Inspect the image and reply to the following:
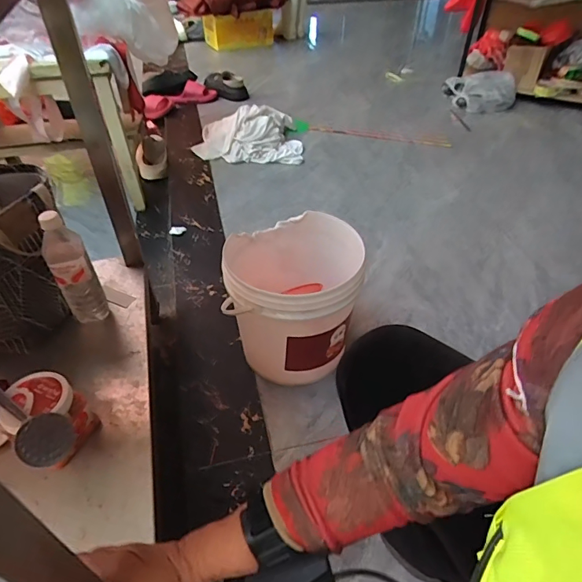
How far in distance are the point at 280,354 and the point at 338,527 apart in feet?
1.561

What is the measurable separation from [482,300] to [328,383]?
19.97 inches

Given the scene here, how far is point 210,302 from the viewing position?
1093 mm

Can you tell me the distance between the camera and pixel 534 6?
193.4 cm

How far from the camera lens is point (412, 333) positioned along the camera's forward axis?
49.7 cm

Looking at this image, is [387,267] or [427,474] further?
[387,267]

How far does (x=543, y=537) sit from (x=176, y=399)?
2.530 ft

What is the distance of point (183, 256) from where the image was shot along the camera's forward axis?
1.240 meters

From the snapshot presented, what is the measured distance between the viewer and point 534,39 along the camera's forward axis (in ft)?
6.954

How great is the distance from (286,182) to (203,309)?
71.7 centimetres

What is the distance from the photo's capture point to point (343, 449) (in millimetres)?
382

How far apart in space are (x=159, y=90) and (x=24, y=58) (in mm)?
1097

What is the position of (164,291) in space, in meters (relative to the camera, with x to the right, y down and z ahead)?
(-0.348, 0.002, 1.195)

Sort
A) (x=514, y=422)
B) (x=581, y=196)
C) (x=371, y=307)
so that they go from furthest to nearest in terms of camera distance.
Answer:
1. (x=581, y=196)
2. (x=371, y=307)
3. (x=514, y=422)

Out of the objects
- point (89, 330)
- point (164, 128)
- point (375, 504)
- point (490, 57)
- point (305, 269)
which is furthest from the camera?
point (490, 57)

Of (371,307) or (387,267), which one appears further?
(387,267)

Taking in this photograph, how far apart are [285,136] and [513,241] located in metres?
1.045

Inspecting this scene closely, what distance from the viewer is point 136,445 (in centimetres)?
64.1

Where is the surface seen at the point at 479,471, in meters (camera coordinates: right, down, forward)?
(0.120, 0.115, 0.277)

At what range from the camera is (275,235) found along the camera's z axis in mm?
918

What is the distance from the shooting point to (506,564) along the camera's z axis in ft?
0.745

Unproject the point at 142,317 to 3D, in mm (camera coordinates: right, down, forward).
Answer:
(-289, 51, 845)

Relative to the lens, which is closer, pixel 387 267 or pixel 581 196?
pixel 387 267
